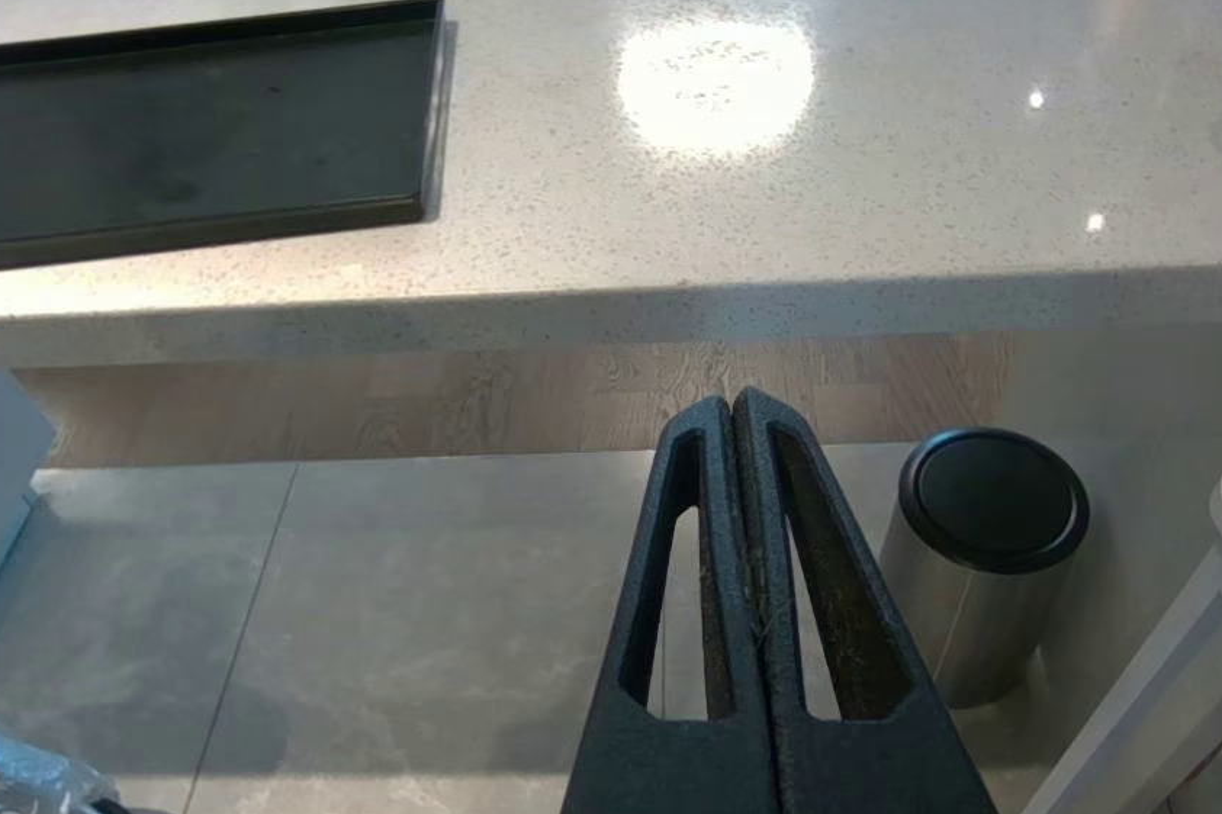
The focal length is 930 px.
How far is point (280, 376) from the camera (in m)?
1.606
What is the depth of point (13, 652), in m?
1.289
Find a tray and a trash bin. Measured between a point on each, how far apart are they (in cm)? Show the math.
Tray: pixel (231, 129), depth ≈ 57.5 cm
Trash bin: pixel (986, 528), depth ≈ 98.1 cm
Gap across the image ≈ 67.3 cm
Depth gap = 98.1 - 57.5 = 40.6 cm
Distance = √(gap across the image² + depth gap²) = √(67.3² + 40.6²) = 78.6 cm
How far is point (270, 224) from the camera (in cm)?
49.7
